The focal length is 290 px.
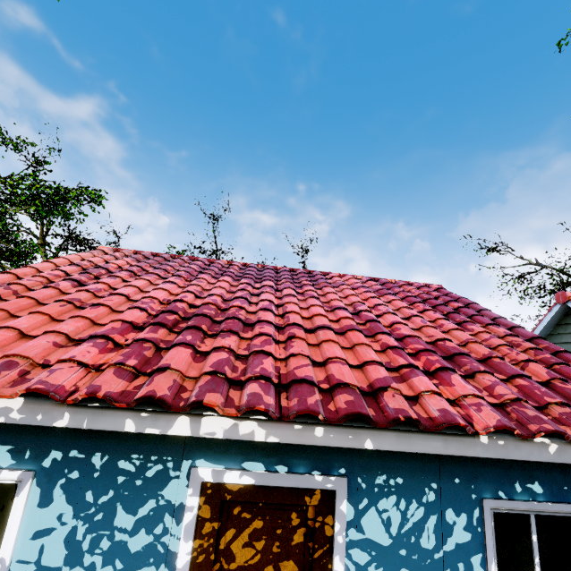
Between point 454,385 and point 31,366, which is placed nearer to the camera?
point 31,366

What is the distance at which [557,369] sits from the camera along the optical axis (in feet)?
14.5

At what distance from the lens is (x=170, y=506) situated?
121 inches

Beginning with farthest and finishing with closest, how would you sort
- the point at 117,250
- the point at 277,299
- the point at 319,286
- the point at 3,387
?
the point at 117,250 > the point at 319,286 > the point at 277,299 > the point at 3,387

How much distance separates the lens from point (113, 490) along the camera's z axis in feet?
10.0

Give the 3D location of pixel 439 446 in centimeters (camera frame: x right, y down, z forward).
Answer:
(155, 162, 287)

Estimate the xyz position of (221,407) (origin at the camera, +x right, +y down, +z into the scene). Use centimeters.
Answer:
(-62, 118, 274)

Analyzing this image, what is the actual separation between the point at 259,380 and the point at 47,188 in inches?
455

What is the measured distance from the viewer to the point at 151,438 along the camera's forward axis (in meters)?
3.20

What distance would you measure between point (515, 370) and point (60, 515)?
19.1 ft

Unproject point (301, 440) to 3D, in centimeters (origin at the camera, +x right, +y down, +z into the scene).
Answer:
(15, 151, 277)

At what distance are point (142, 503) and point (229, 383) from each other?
1.54 metres

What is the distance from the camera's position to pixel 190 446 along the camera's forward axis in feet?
10.6

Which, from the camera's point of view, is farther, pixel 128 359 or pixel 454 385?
pixel 454 385

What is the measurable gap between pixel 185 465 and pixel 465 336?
4.82 meters

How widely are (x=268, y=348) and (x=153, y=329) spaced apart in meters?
1.59

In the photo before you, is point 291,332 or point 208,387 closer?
point 208,387

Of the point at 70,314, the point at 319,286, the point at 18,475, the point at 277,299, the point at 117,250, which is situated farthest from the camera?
the point at 117,250

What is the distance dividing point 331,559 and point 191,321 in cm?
332

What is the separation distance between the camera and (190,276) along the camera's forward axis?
6765mm

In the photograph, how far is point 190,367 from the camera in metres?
3.34

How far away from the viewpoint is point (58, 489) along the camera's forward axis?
3.01 m

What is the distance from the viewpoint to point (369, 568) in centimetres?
310
